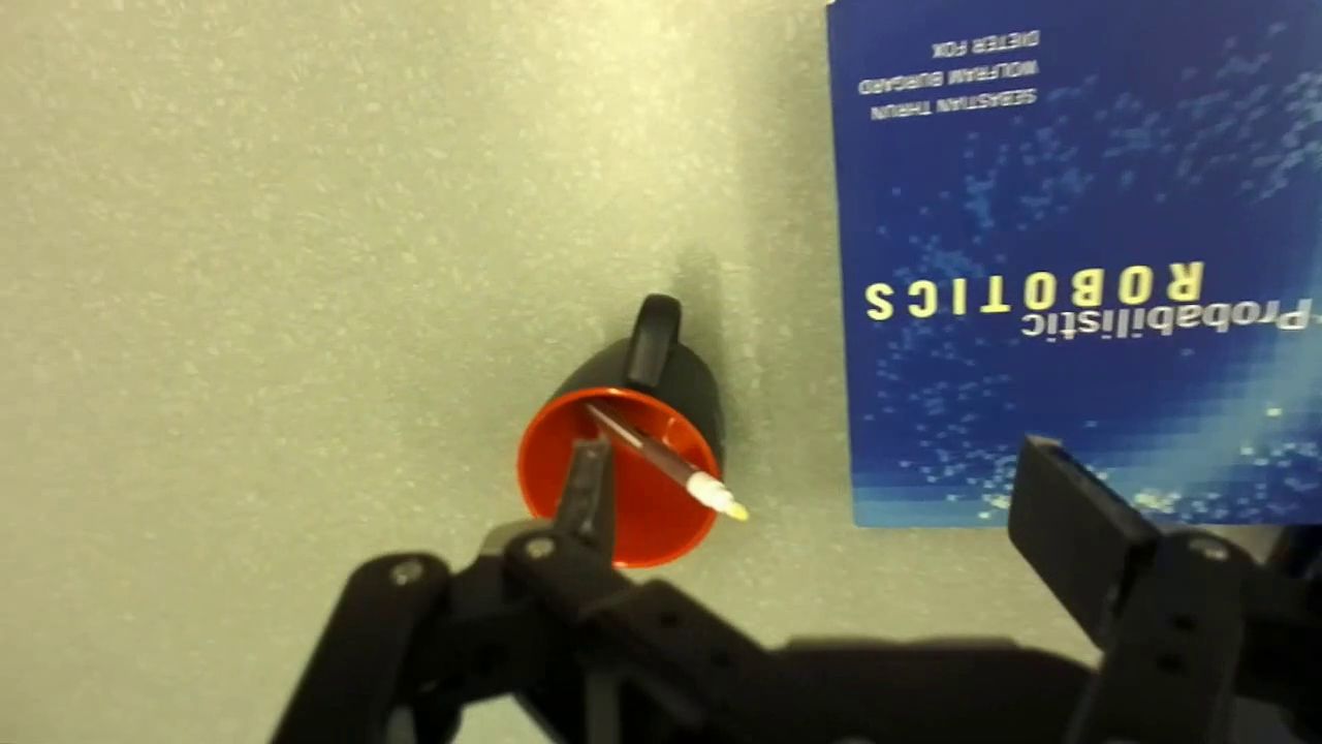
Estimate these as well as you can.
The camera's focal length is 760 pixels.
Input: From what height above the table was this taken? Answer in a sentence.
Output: It's 35.5 centimetres up.
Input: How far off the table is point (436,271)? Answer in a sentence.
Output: Its height is 0.0 centimetres.
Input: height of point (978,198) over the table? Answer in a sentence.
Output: It's 3.6 centimetres up.
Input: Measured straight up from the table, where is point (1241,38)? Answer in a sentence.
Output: It's 3.4 centimetres up.
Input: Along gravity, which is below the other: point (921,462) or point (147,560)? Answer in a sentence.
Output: Point (147,560) is lower.
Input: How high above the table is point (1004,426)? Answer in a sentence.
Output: Its height is 3.8 centimetres.
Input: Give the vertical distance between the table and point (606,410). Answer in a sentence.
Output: Its height is 3.5 centimetres.
